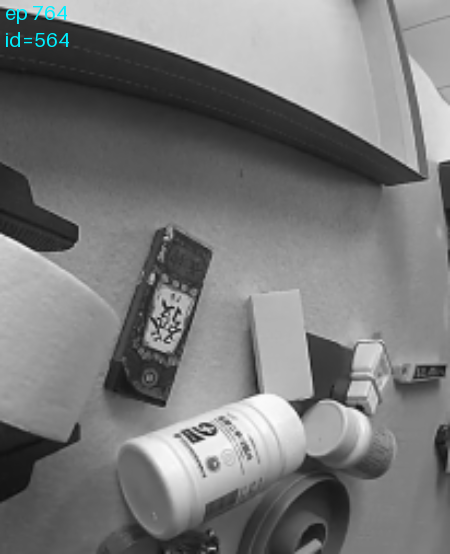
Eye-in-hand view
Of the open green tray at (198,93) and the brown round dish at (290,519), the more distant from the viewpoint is the brown round dish.
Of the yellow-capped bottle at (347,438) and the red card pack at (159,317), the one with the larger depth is the yellow-capped bottle.
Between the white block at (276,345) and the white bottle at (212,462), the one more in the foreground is the white bottle.
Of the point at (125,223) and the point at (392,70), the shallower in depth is the point at (125,223).
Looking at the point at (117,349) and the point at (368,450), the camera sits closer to the point at (117,349).
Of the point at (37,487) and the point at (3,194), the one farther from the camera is the point at (37,487).
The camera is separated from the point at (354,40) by 11.5 inches.
